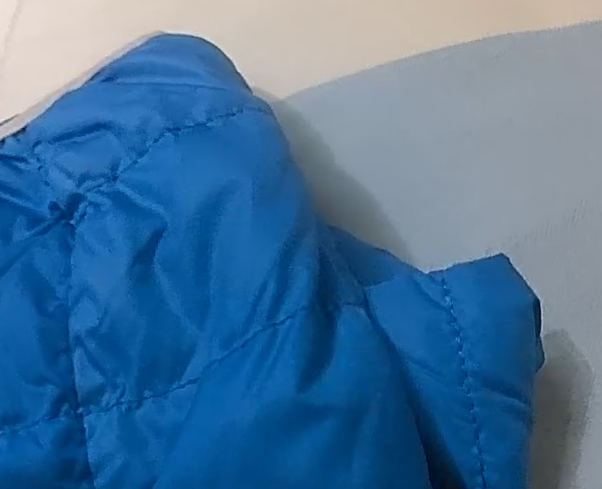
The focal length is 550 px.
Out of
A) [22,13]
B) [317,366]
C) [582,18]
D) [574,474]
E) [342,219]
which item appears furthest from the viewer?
[22,13]

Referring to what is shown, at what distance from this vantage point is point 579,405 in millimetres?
138

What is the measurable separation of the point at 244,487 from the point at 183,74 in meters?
0.133

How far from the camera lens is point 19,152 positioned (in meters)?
0.180

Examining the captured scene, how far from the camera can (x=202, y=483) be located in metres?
0.098

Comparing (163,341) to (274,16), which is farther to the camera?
(274,16)

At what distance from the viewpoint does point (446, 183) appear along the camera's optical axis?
18.7 cm

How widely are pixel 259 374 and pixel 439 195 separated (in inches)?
4.18

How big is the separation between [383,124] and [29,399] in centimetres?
15.6

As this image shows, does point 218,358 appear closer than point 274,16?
Yes

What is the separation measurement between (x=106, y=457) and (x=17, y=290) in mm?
59

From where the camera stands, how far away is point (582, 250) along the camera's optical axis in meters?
0.162

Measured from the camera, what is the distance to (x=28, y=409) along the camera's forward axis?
121 mm

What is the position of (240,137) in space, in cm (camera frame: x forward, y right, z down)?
(14.9, -1.6, -3.0)

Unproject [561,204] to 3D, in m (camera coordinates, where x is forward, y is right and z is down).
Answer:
(0.173, 0.088, -0.018)

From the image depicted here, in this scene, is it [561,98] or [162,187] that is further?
[561,98]

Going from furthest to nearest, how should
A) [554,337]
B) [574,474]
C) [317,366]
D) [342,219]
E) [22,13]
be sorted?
1. [22,13]
2. [342,219]
3. [554,337]
4. [574,474]
5. [317,366]

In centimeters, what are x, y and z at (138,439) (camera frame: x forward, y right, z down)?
(11.2, -3.6, 4.2)

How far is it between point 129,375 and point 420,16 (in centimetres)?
20.6

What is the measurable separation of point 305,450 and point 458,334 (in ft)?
0.142

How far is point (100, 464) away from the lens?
11.3cm

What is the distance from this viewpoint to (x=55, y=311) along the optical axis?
135mm

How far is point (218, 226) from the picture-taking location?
132 mm
